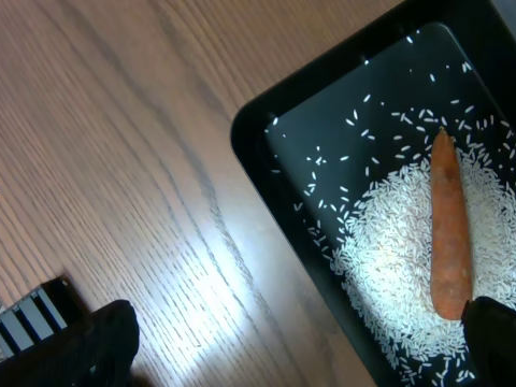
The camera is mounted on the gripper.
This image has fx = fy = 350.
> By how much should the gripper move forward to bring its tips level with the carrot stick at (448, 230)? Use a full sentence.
In the gripper's forward direction, the gap from the tips to the carrot stick at (448, 230) measures 0.129 metres.
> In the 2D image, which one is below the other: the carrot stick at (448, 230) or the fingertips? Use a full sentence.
The fingertips appear below the carrot stick at (448, 230) in the 2D image.
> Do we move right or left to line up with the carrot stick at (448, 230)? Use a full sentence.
The side of the gripper that the carrot stick at (448, 230) is on is the right.
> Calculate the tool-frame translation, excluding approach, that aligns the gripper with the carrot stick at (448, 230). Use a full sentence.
In the gripper's frame, pointing the fingers straight at the carrot stick at (448, 230) calls for a shift of 0.102 metres to the right and 0.053 metres down.
